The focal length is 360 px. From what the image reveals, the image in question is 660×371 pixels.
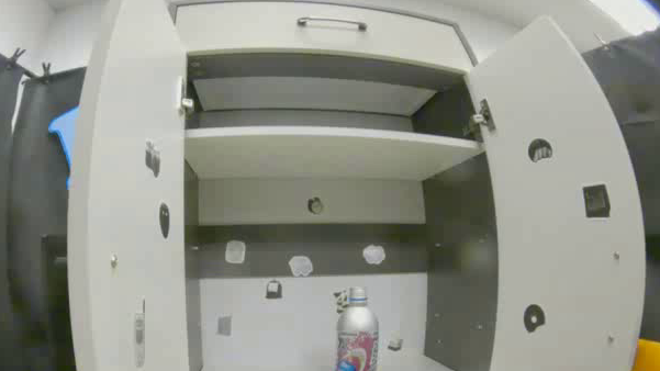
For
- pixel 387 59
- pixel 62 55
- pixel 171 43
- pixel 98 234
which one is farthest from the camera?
pixel 62 55

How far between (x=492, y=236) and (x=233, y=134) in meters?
0.42

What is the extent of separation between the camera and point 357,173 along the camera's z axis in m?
0.72

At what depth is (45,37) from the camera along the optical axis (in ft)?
3.97

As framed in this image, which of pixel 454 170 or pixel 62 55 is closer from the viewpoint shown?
pixel 454 170

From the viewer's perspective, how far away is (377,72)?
0.58 meters

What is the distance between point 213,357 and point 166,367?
14.86 inches

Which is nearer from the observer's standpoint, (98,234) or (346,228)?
(98,234)

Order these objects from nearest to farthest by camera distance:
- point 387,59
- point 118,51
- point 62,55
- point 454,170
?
1. point 118,51
2. point 387,59
3. point 454,170
4. point 62,55

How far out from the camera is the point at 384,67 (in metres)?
0.56

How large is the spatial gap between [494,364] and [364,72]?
558 millimetres

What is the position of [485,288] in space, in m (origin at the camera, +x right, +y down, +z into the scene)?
(0.261, 0.165, 0.511)

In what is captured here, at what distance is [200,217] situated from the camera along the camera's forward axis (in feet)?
2.15

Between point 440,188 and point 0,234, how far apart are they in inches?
42.24

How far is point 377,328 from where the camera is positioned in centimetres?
45.2

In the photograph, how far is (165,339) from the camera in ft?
0.88

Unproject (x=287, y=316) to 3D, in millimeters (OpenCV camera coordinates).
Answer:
(-78, 287, 633)

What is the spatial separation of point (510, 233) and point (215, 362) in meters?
0.59

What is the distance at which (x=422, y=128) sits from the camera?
2.513ft

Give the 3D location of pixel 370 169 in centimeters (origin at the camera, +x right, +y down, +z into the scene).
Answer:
(8.0, -3.7, 69.1)

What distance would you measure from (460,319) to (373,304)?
0.624 feet

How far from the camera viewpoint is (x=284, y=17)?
511 millimetres

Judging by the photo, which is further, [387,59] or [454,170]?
[454,170]
